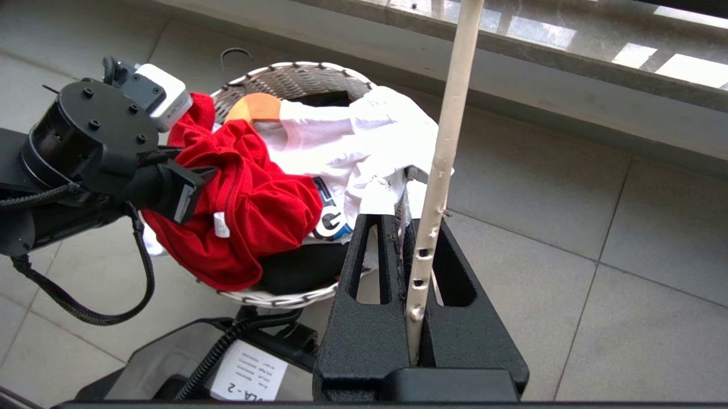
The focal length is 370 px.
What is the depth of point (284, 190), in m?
0.447
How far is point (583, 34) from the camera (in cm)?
53.5
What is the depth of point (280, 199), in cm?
43.4
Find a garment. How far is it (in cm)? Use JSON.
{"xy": [266, 199], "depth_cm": 43.3}
